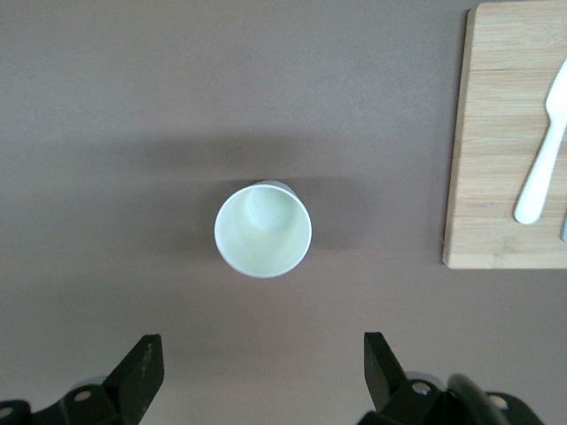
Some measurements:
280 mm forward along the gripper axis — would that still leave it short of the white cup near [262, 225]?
Nope.

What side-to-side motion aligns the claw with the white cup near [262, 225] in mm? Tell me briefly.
10 mm to the left, roughly.

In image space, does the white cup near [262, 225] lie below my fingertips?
Nope.

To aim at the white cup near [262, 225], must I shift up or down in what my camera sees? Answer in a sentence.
The answer is up.

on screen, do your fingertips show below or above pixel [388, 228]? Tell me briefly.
The fingertips appear below pixel [388, 228] in the photo.

